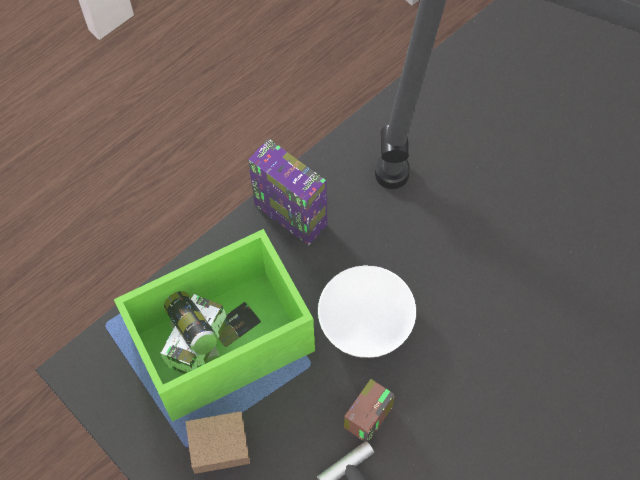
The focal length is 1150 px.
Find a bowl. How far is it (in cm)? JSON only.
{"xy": [367, 311], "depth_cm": 223.2}
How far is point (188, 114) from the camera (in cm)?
338.4
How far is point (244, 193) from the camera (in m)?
3.270
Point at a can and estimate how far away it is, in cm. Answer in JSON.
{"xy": [190, 323], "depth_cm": 206.4}
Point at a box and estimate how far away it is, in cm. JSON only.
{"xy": [217, 442], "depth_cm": 208.1}
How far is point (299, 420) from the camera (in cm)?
214.6
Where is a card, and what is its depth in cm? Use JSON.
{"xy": [238, 324], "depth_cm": 222.3}
